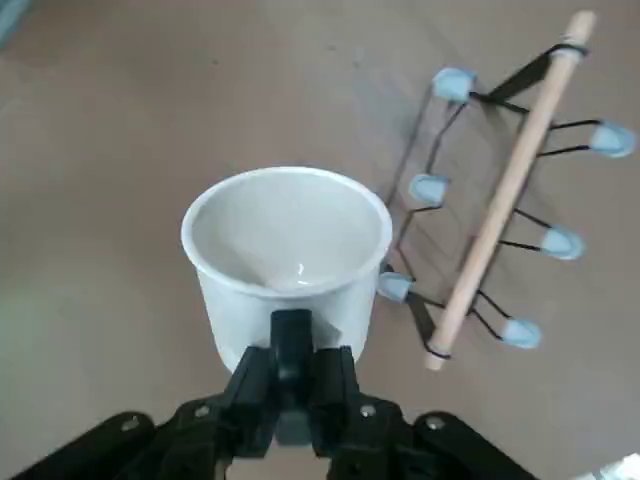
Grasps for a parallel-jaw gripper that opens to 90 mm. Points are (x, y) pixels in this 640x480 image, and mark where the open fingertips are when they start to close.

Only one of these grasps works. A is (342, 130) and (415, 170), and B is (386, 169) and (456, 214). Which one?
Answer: B

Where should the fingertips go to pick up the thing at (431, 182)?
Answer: [[421, 215], [426, 164]]

